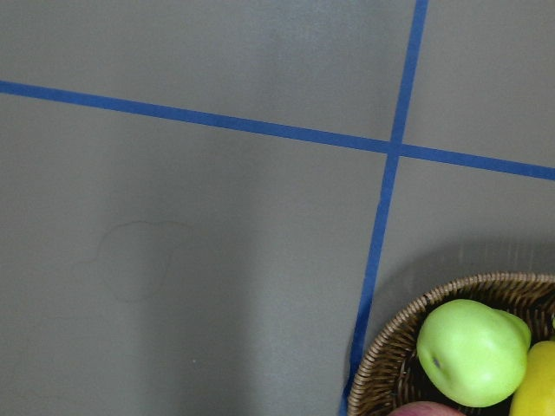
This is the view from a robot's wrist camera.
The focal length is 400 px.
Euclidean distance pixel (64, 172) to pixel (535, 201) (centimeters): 39.4
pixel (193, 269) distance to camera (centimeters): 33.7
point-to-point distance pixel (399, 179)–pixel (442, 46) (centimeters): 11.5
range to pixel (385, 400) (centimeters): 32.5
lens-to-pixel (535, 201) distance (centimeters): 33.3
